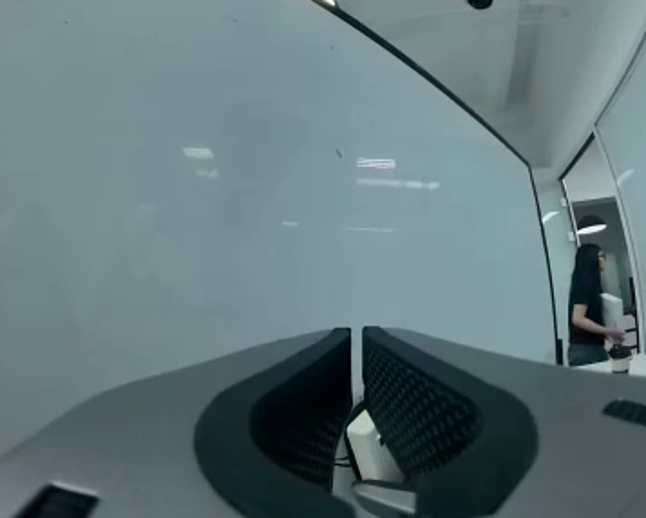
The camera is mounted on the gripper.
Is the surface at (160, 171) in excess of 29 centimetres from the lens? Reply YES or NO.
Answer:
NO
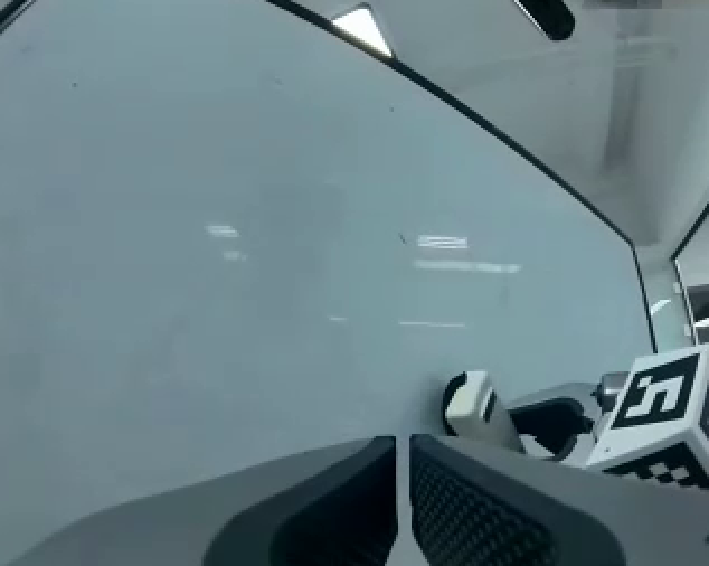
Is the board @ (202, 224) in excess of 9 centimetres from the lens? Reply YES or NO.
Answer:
YES
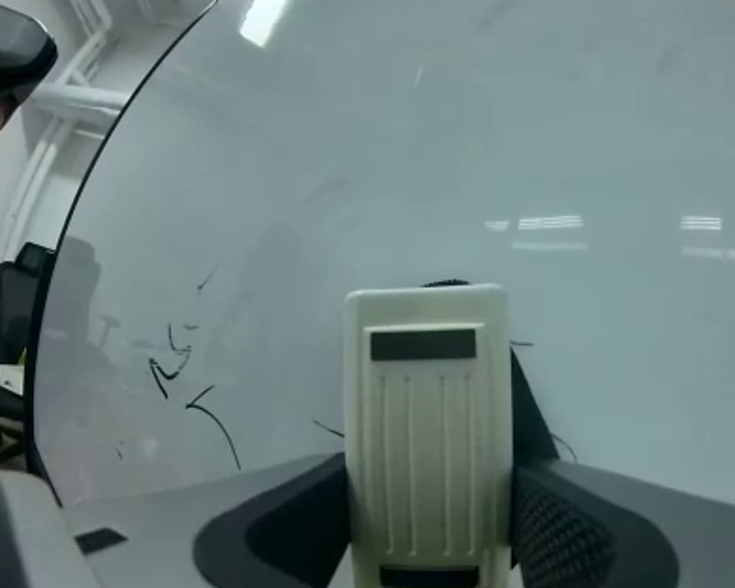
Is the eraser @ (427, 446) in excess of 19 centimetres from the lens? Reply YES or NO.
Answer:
NO
